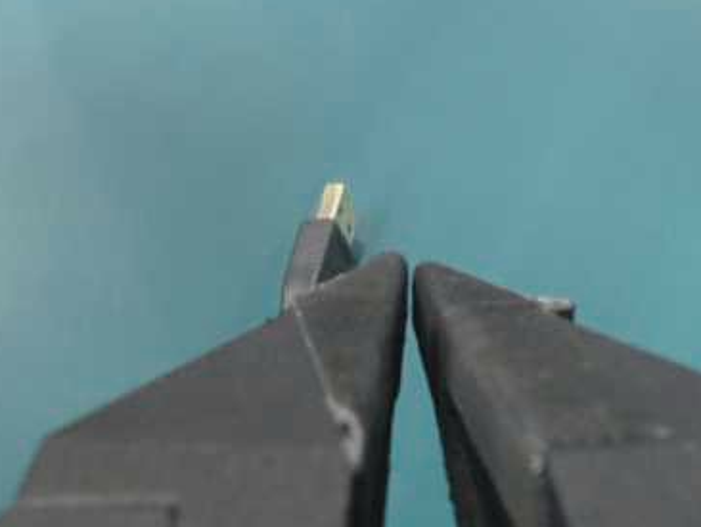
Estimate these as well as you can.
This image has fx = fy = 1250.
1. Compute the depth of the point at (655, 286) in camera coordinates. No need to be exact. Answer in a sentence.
It's roughly 0.30 m from the lens.
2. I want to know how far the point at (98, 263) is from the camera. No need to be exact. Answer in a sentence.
The point at (98, 263) sits about 0.27 m away.
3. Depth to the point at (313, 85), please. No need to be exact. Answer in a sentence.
It's 0.32 m away.
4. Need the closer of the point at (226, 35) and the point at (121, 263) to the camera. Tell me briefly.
Closer: the point at (121, 263)
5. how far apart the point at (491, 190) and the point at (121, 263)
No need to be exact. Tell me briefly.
~0.09 m
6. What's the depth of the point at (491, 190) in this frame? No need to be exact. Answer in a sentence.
It's about 0.31 m away.
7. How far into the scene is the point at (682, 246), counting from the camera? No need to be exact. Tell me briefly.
Around 0.31 m.
